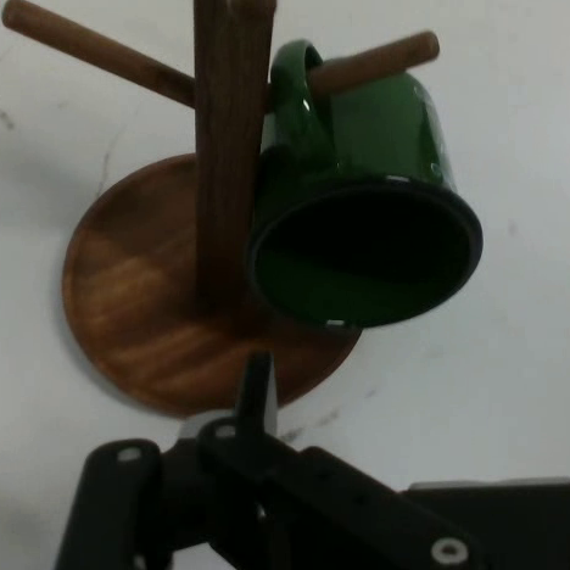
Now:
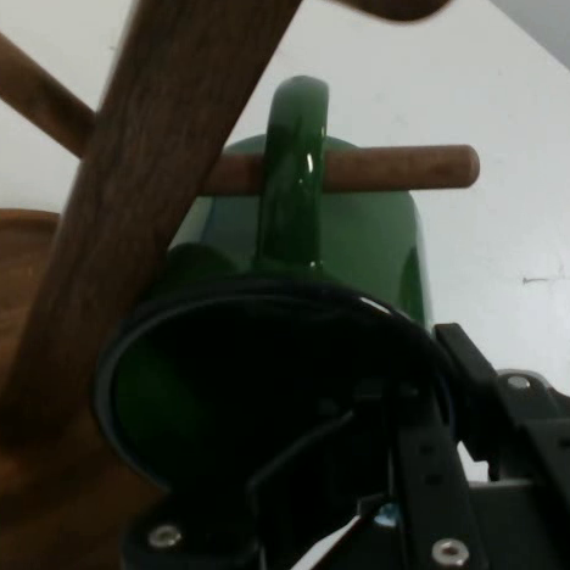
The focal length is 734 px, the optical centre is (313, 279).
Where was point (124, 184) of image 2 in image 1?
[220, 119]
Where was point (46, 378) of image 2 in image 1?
[219, 257]
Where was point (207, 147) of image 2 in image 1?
[257, 84]
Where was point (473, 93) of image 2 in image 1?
out of view
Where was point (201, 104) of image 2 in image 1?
[245, 57]
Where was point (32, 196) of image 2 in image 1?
[173, 142]
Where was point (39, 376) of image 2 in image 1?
[215, 257]
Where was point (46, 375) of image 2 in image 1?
[219, 255]
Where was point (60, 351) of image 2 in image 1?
[221, 237]
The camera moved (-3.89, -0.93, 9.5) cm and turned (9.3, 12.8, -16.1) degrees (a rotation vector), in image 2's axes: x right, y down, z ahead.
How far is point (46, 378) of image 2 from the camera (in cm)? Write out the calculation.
In image 1: (219, 257)
Lens distortion: small
Without the rotation = (219, 257) rotated by (-9.3, -12.8, 16.1) degrees = (39, 327)
Parallax in y = 327 - 378 = -51 px
Pixels from centre = 327 - 279 = 48 px
Depth = (focal length * move down - pixels from centre * move ahead) / parallax = (734 * (-0.93) - 48 * 9.5) / (-51) = (-682.62 - 456) / (-51) = -1138.62 / (-51) = 22.3 cm
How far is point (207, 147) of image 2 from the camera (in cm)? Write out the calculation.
In image 1: (257, 84)
Lens distortion: small
Without the rotation = (257, 84) rotated by (-9.3, -12.8, 16.1) degrees = (134, 171)
Parallax in x = 134 - 207 = -73 px
Pixels from centre = 134 - 313 = -179 px
Depth = (focal length * move right - pixels from centre * move ahead) / parallax = (734 * (-3.89) - (-179) * 9.5) / (-73) = (-2855.26 - (-1700.5)) / (-73) = -1154.76 / (-73) = 15.8 cm
